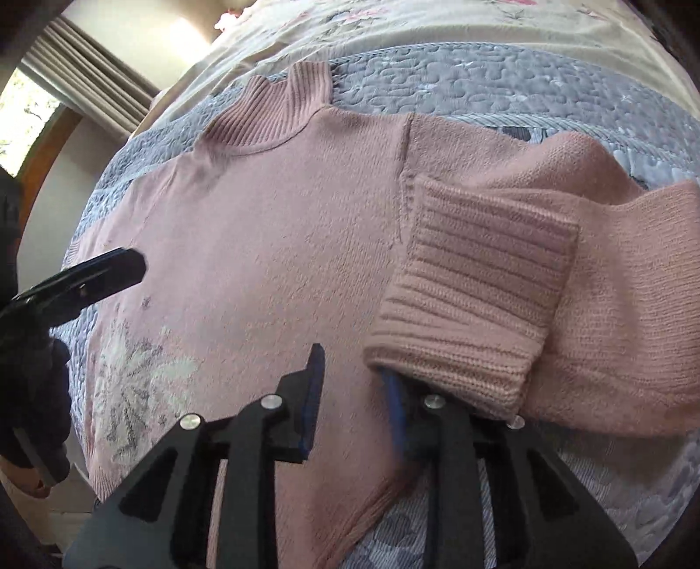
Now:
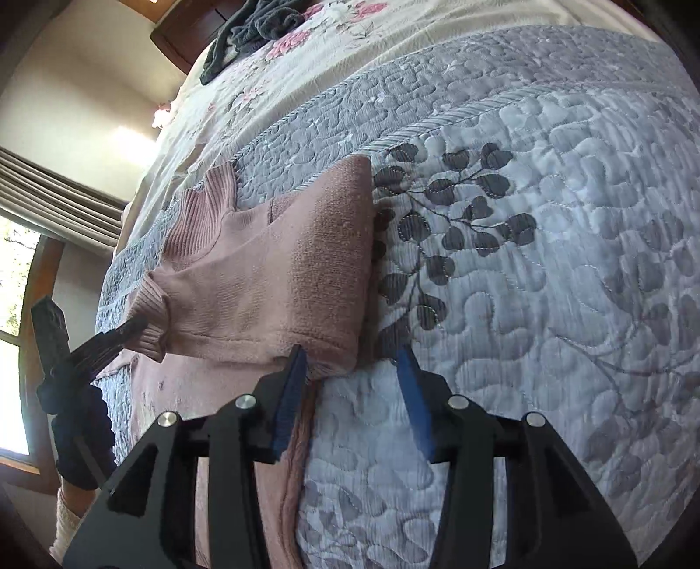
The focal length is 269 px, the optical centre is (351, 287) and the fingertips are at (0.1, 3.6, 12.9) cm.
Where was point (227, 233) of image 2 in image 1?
[318, 130]
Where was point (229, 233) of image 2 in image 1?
[322, 131]
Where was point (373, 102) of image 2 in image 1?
[548, 81]
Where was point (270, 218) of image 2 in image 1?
[406, 131]
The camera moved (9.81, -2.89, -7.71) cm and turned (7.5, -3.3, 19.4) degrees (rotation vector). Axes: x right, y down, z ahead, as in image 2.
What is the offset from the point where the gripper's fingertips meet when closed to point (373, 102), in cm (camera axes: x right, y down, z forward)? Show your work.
Match in image 1: (548, 81)
Lens distortion: too large to triangulate
Depth by eye ≈ 23.6 cm
Right of the camera ≈ 2.3 cm
Down from the camera ≈ -19.6 cm
From the fingertips = (right, down, depth) − fingertips = (2.3, -19.6, 23.6) − (0.1, 3.6, 12.9) = (2.2, -23.2, 10.7) cm
Between the fingers? no
